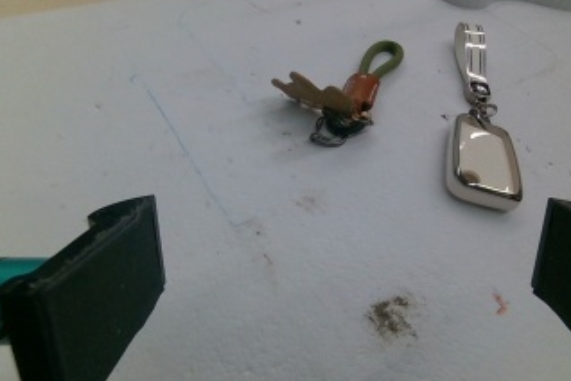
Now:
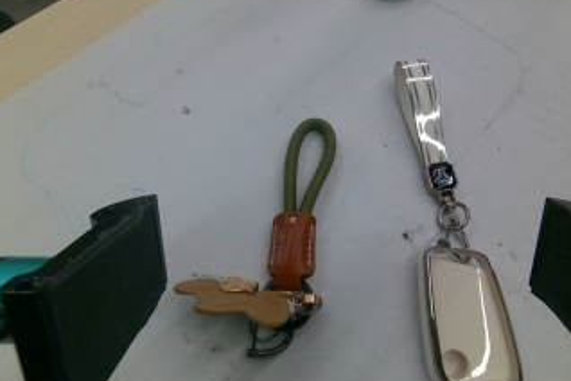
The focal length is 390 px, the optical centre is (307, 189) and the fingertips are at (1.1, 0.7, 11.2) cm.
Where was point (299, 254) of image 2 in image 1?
[364, 92]
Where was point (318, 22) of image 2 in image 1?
[404, 4]
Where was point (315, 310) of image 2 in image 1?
[368, 122]
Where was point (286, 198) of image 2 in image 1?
[360, 70]
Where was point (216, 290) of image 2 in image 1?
[302, 85]
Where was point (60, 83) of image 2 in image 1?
out of view
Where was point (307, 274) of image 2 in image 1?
[367, 104]
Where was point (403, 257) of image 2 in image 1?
[439, 126]
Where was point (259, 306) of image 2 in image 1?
[330, 99]
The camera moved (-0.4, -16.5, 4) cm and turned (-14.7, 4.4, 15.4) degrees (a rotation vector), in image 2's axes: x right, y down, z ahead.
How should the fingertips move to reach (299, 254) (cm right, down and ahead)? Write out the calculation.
Same point in image 1: (364, 92)
Lens distortion: small
Without the rotation = (364, 92) rotated by (14.7, -4.4, -15.4) degrees = (293, -31)
Disparity in y = -31 - 254 = -285 px
Pixels from centre = -31 - 189 = -220 px
Depth = (focal length * move down - pixels from centre * move ahead) / disparity = (390 * (-16.5) - (-220) * 4) / (-285) = (-6435 - (-880)) / (-285) = -5555 / (-285) = 19.5 cm
Right of the camera = (x - centre x) * depth / focal length = (299 - 307) * 19.5 / 390 = -0.4 cm
Down from the camera = (y - centre y) * depth / focal length = (254 - 189) * 19.5 / 390 = 3.2 cm
From the fingertips = (right, down, depth) - fingertips = (-0.4, 3.2, 19.5) - (1.1, 0.7, 11.2) = (-1.5, 2.5, 8.3) cm
Between the fingers? no
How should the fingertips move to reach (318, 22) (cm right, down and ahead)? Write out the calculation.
Same point in image 1: (404, 4)
Lens distortion: small
Without the rotation = (404, 4) rotated by (14.7, -4.4, -15.4) degrees = (312, -155)
Disparity in y = -155 - 22 = -177 px
Pixels from centre = -155 - 189 = -344 px
Depth = (focal length * move down - pixels from centre * move ahead) / disparity = (390 * (-16.5) - (-344) * 4) / (-177) = (-6435 - (-1376)) / (-177) = -5059 / (-177) = 28.6 cm
Right of the camera = (x - centre x) * depth / focal length = (318 - 307) * 28.6 / 390 = 0.8 cm
Down from the camera = (y - centre y) * depth / focal length = (22 - 189) * 28.6 / 390 = -12.2 cm
From the fingertips = (right, down, depth) - fingertips = (0.8, -12.2, 28.6) - (1.1, 0.7, 11.2) = (-0.3, -12.9, 17.4) cm
Between the fingers? no
